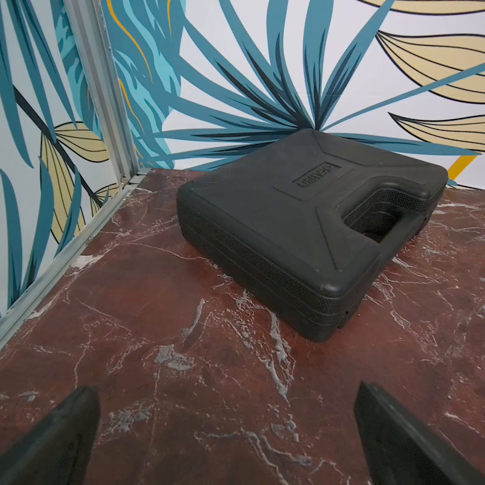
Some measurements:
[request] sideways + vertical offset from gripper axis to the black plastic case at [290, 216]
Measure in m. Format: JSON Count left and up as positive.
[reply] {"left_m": -0.055, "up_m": 0.001}
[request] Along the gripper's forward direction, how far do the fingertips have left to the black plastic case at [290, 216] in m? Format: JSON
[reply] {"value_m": 0.154}
